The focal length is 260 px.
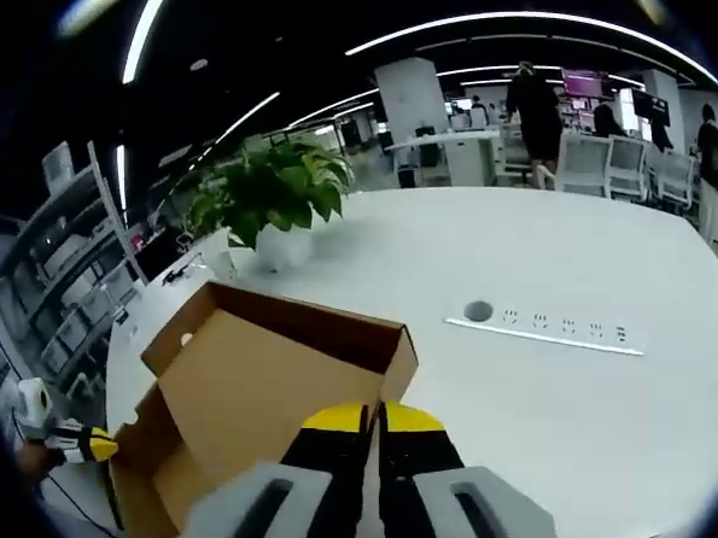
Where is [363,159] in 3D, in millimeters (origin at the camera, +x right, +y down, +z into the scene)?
(83, -2314, 5059)

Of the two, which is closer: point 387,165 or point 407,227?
point 407,227

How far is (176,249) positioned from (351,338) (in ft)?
9.75

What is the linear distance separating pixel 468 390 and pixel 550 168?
2080mm

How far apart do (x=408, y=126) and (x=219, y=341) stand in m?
5.54

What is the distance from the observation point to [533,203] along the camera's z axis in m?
0.55

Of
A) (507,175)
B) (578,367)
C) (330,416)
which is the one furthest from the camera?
(507,175)

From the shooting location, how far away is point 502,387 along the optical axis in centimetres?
21.2

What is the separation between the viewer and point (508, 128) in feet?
6.77

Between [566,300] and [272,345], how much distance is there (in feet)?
1.23

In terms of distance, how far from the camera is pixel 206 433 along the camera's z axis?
153 millimetres

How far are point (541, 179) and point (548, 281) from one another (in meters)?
1.79

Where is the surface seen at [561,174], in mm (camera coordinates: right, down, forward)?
(1355, -675, 1240)

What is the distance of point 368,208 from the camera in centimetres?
83.9

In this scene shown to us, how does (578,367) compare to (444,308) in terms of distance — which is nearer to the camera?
(578,367)

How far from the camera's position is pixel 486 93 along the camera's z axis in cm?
426.3

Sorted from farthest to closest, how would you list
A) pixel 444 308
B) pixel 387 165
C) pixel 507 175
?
pixel 387 165 > pixel 507 175 > pixel 444 308

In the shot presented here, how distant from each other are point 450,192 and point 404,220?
0.24 metres

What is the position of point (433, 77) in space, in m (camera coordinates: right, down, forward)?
(1.512, -4.121, 4.151)

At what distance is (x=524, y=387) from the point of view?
0.20 m

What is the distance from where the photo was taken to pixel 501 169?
244.2 cm

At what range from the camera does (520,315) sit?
282 millimetres

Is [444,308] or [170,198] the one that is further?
[170,198]
